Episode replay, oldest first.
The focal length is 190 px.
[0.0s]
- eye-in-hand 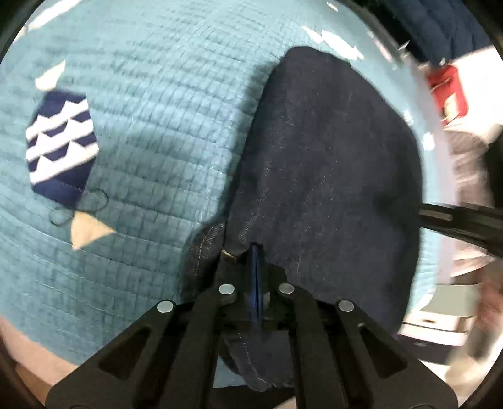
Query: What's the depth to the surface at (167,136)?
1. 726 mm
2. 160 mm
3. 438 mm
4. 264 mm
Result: 2. 160 mm
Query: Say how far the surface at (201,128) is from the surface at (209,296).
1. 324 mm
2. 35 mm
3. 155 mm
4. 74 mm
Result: 3. 155 mm
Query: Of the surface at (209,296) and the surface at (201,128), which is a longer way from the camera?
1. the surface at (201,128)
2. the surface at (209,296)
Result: 1. the surface at (201,128)
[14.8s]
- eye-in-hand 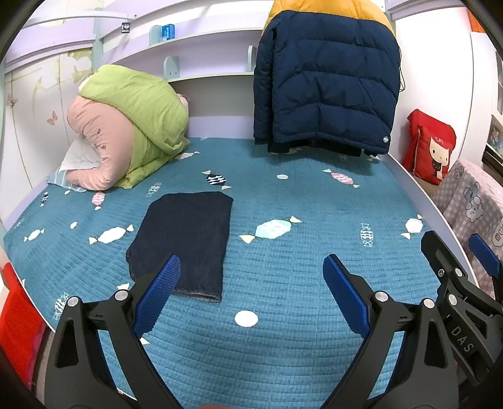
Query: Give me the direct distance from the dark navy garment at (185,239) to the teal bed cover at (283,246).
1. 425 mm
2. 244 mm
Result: 2. 244 mm
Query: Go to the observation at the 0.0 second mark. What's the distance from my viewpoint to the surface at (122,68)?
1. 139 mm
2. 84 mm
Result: 1. 139 mm
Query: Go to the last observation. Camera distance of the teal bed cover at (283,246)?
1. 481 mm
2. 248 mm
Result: 1. 481 mm
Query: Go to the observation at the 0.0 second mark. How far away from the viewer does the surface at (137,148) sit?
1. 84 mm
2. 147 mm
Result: 2. 147 mm
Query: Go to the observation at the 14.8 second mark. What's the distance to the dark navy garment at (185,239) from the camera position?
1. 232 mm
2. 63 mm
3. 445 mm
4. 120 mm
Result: 3. 445 mm
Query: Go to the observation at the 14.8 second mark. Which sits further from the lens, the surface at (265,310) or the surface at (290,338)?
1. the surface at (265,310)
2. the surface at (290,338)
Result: 1. the surface at (265,310)
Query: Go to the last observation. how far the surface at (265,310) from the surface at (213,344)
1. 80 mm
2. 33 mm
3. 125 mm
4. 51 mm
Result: 3. 125 mm
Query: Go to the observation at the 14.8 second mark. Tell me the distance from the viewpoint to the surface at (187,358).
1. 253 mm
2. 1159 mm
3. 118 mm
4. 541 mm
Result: 1. 253 mm
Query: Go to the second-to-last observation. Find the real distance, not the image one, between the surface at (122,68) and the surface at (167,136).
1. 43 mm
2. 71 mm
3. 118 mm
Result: 3. 118 mm
